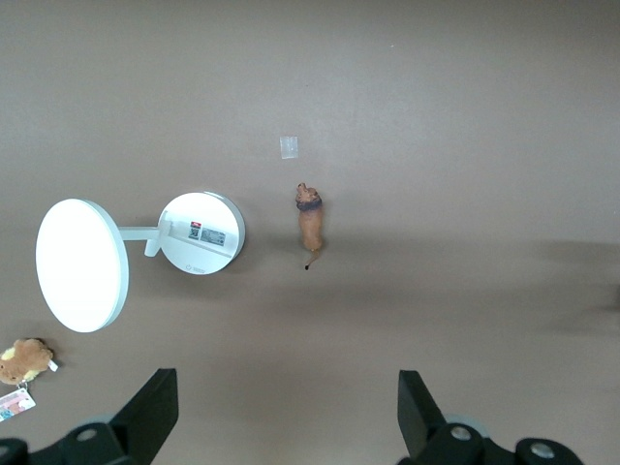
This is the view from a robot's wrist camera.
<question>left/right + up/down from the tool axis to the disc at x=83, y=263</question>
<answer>7.6 inches left, 0.9 inches up.</answer>
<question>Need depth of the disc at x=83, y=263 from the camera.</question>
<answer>13.0 inches.</answer>
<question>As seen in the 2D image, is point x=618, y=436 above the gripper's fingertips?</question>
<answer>No.</answer>
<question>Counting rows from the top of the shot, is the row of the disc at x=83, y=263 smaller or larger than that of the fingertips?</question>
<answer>Smaller.</answer>
